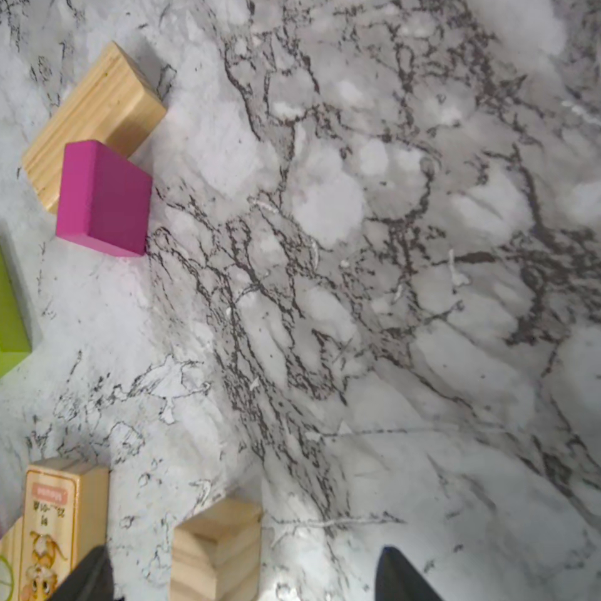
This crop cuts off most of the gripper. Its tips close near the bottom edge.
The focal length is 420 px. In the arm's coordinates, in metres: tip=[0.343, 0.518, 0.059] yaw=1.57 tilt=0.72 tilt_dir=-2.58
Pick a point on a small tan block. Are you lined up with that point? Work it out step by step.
Small tan block: at (215, 576)
Going straight down, the gripper lands at: (296, 520)
Offset right in the picture: about -0.013 m
Offset up in the picture: about -0.008 m
Picture right, in the arm's axes = (cos(yaw), sin(yaw)) = (cos(1.57), sin(1.57)) = (0.001, 1.000)
Picture up, in the arm's axes = (-sin(yaw), cos(yaw)) = (-1.000, 0.001)
Move = offset right * picture right + offset up * picture up = -0.013 * (0.001, 1.000) + (-0.008) * (-1.000, 0.001) = (0.008, -0.013) m
New position = tip + move = (0.343, 0.518) + (0.008, -0.013) = (0.351, 0.505) m
Distance to move = sqrt(0.008^2 + (-0.013)^2) = 0.015 m
Lined up (within 0.02 m)? 0.015 < 0.02, so yes
